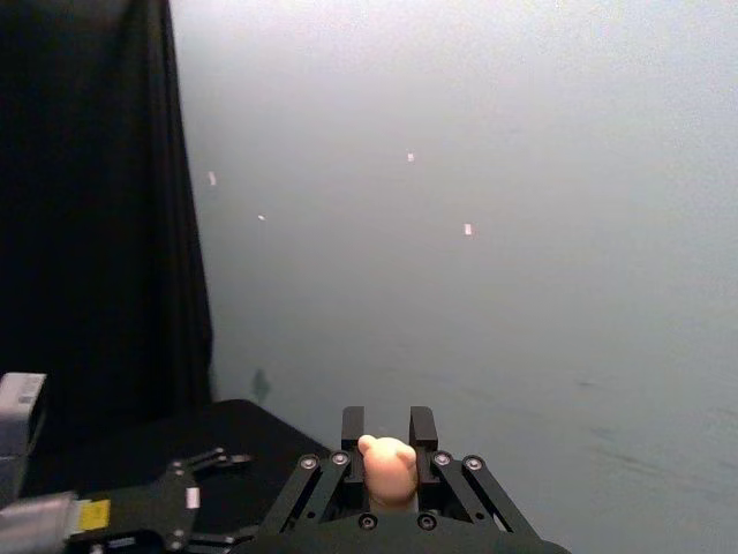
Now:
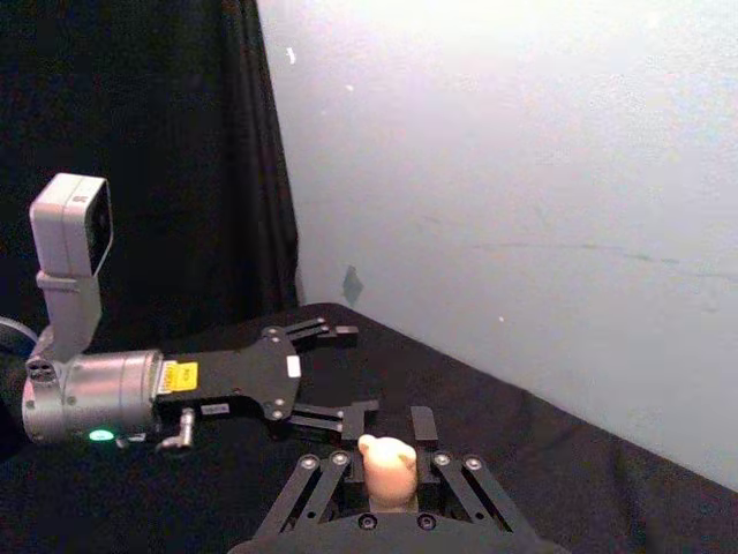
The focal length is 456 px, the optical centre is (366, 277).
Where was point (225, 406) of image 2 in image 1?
[131, 539]
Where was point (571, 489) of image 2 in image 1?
out of view
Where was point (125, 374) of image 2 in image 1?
[42, 518]
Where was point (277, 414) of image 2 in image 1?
[176, 545]
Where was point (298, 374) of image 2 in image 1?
[196, 505]
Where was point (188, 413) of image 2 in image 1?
[97, 549]
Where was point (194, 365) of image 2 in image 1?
[106, 502]
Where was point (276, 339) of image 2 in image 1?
[179, 472]
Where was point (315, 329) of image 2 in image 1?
[214, 459]
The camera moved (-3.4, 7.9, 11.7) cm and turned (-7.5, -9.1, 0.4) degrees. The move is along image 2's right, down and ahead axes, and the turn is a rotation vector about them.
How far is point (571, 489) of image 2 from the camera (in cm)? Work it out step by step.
In image 1: out of view, so can't triangulate
Depth by eye ~ 37.7 cm
